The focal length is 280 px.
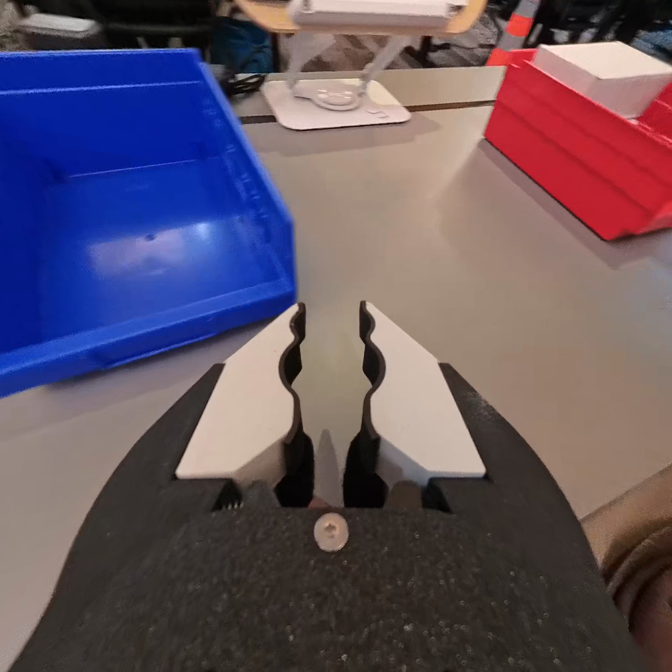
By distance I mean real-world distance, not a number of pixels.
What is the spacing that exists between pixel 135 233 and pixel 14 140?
0.475 feet

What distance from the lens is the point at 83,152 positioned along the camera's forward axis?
12.30 inches

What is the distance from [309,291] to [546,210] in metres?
0.356

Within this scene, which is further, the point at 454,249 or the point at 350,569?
the point at 454,249

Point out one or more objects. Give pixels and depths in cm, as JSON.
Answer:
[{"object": "grey table", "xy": [418, 254], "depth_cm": 31.8}, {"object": "sleeve", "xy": [636, 545], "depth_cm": 20.6}, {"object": "blue bin", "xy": [127, 203], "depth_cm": 31.0}, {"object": "red bin", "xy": [581, 145], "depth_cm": 34.8}, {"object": "white mailer box", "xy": [600, 76], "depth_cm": 35.1}]

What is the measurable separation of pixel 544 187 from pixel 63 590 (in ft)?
1.838

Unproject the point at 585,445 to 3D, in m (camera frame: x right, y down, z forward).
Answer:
(0.199, 0.087, 0.225)

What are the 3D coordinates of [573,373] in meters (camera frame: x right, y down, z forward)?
(0.217, 0.035, 0.258)

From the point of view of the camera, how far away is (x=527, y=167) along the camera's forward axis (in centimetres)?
42.1

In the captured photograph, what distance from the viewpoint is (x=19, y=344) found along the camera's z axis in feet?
0.666

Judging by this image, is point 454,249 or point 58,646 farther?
point 454,249

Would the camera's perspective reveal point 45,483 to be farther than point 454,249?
No

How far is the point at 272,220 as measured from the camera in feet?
0.667

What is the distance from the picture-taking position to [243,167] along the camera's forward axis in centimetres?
23.7

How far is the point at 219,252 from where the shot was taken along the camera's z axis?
0.945 ft

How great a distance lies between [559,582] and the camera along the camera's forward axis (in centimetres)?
4.7

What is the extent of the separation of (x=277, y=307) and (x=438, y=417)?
0.564ft

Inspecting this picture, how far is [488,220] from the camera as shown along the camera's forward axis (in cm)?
36.2
